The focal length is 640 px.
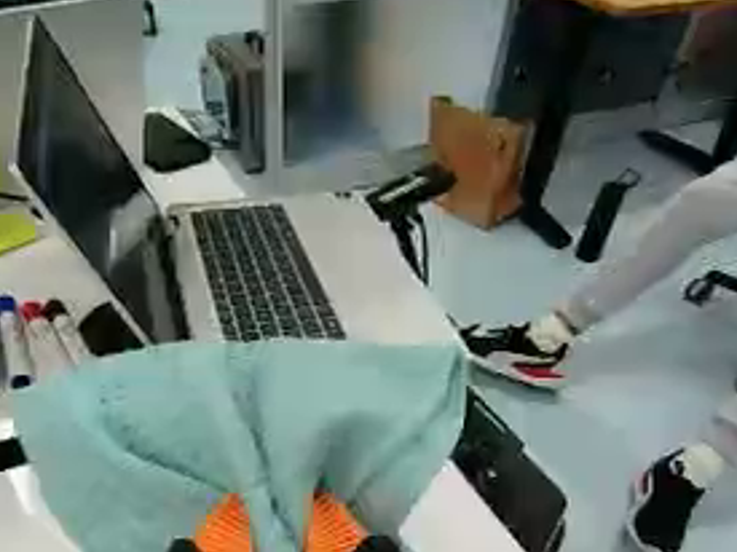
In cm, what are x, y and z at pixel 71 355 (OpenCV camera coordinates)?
(-24.4, 6.2, 49.6)

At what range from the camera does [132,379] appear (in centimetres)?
16.3

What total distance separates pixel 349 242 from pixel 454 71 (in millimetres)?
2016

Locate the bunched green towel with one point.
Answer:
(263, 427)

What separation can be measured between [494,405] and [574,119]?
5.364 ft

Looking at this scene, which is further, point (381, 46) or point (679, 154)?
point (679, 154)

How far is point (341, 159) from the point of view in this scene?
253.9 centimetres

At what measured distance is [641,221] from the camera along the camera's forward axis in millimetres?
2479

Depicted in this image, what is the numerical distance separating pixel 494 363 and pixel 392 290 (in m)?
1.127

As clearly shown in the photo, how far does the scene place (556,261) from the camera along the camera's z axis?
2.225 metres

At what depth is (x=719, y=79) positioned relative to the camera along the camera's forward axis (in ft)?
10.311

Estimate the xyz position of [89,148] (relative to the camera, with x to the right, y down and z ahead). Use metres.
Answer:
(-0.224, -0.102, 0.517)

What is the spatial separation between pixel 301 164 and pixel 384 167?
12.29 inches

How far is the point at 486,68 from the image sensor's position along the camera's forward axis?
8.520ft

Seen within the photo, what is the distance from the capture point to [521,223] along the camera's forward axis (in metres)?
2.402

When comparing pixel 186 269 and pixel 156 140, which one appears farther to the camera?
pixel 156 140

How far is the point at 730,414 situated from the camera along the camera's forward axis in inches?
53.78

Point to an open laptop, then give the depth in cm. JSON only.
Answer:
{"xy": [255, 274], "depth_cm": 61.3}

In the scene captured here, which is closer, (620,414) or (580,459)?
(580,459)
